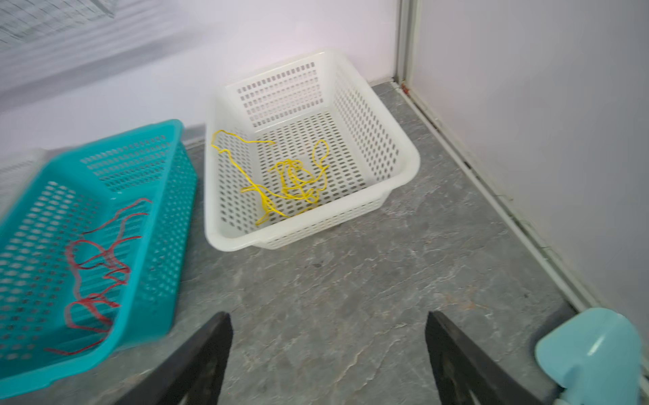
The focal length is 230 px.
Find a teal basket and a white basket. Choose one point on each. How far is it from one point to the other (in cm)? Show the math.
Teal basket: pixel (136, 165), depth ≈ 43.9 cm
White basket: pixel (307, 100), depth ≈ 49.4 cm
Difference in the image plane ≈ 35.4 cm
Depth difference = 49.4 − 43.9 = 5.5 cm
Total distance = √(difference in the image plane² + depth difference²) = √(35.4² + 5.5²) = 35.8 cm
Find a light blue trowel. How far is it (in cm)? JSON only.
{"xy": [589, 353], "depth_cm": 21.7}
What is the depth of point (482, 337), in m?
0.250
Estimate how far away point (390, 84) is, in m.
0.522
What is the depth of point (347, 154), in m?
0.421
